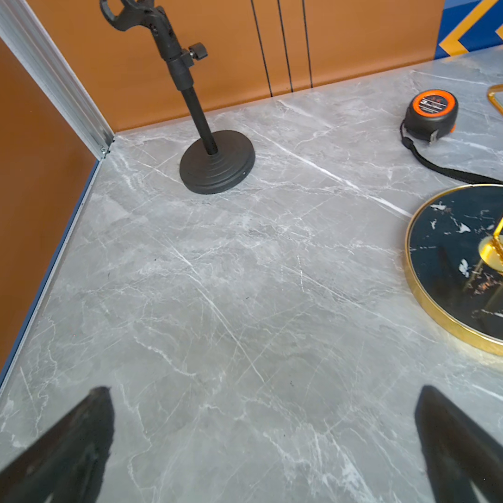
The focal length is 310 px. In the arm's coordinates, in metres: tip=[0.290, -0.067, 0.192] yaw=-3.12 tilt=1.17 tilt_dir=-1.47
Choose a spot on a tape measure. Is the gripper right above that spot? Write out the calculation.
Tape measure: pixel (431, 113)
Spot straight below the gripper: (313, 461)
Offset right in the picture ≈ 0.174 m
Offset up in the picture ≈ 0.306 m
Picture right, in the arm's axes = (cos(yaw), sin(yaw)) = (cos(-3.12), sin(-3.12)) = (-1.000, -0.022)
Picture up, in the arm's axes = (-sin(yaw), cos(yaw)) = (0.022, -1.000)
Move = offset right × picture right + offset up × picture up = 0.174 × (-1.000, -0.022) + 0.306 × (0.022, -1.000) = (-0.167, -0.310) m
Goal = tip + move = (0.290, -0.067) + (-0.167, -0.310) = (0.123, -0.377) m
Distance to move = √((-0.167)² + (-0.310)²) = 0.352 m
Lined up (within 0.02 m)? 0.352 ≥ 0.02, so no
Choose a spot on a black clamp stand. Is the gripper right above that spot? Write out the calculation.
Black clamp stand: pixel (216, 164)
Spot straight below the gripper: (313, 461)
Offset right in the picture ≈ -0.098 m
Offset up in the picture ≈ 0.310 m
Picture right, in the arm's axes = (cos(yaw), sin(yaw)) = (cos(-3.12), sin(-3.12)) = (-1.000, -0.022)
Picture up, in the arm's axes = (-sin(yaw), cos(yaw)) = (0.022, -1.000)
Move = offset right × picture right + offset up × picture up = -0.098 × (-1.000, -0.022) + 0.310 × (0.022, -1.000) = (0.105, -0.308) m
Goal = tip + move = (0.290, -0.067) + (0.105, -0.308) = (0.395, -0.375) m
Distance to move = √(0.105² + (-0.308)²) = 0.325 m
Lined up (within 0.02 m)? 0.325 ≥ 0.02, so no
